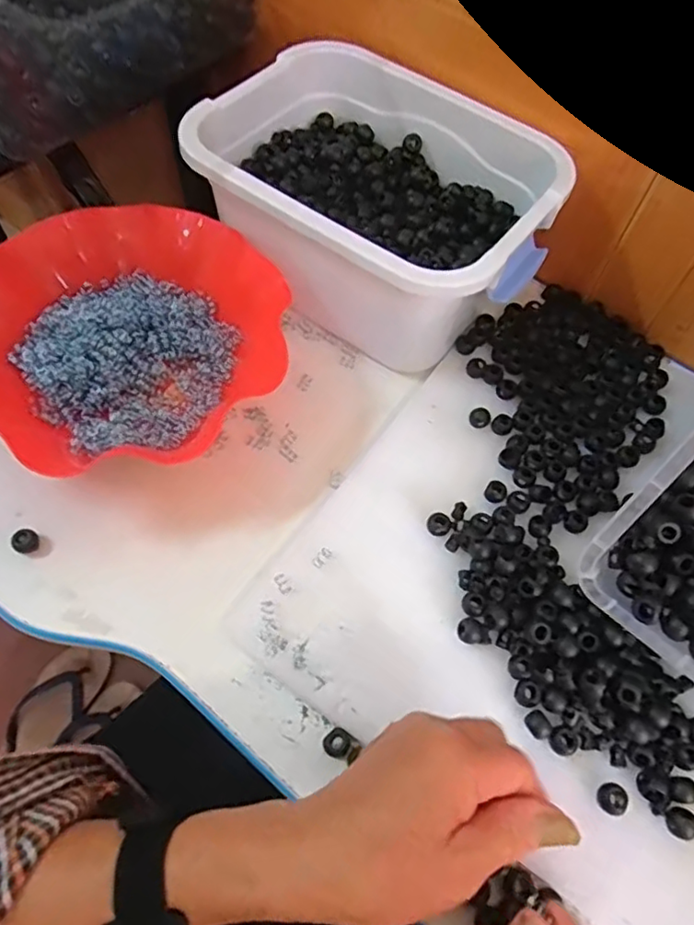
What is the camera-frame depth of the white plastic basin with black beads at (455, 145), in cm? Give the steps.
Edge pixels: (198, 102), (468, 324)
Actual size across the view ~ 27.2 cm
Apparent size = sqrt((468 - 198)**2 + (324 - 102)**2) = 350 px
Focal length ~ 610 px
Distance = focal length * actual size / apparent size = 610 * 27.2 / 350 = 47.4 cm
